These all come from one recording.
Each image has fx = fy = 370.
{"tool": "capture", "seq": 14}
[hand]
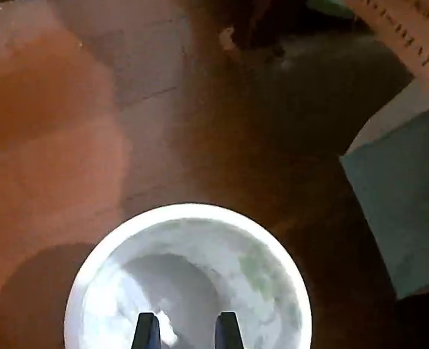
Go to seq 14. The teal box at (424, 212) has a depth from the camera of 0.427 metres.
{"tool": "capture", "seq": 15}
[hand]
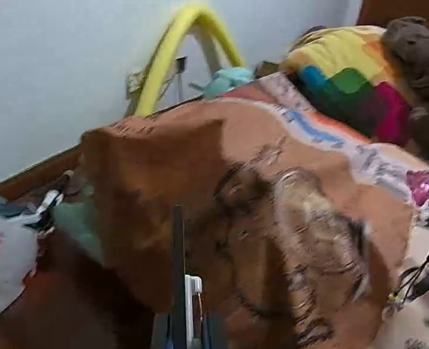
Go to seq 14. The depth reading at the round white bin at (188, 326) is 0.396 metres.
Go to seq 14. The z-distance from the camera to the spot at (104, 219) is 0.421 metres.
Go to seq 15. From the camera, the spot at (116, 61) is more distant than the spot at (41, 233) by 0.342 metres.
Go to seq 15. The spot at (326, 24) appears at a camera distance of 2.509 metres.
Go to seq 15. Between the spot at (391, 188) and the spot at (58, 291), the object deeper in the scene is the spot at (58, 291).
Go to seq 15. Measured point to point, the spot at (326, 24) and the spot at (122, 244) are 2.535 metres apart.
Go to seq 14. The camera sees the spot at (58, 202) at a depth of 0.411 metres.
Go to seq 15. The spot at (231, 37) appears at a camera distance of 1.629 metres.
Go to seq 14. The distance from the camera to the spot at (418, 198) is 0.430 metres.
